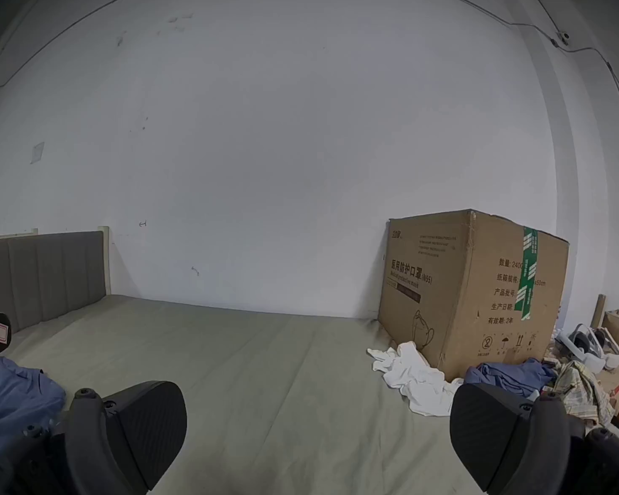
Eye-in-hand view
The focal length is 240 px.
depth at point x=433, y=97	1087 mm
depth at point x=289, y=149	1088 mm
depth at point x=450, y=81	1081 mm
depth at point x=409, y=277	841 mm
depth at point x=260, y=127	1076 mm
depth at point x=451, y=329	529 mm
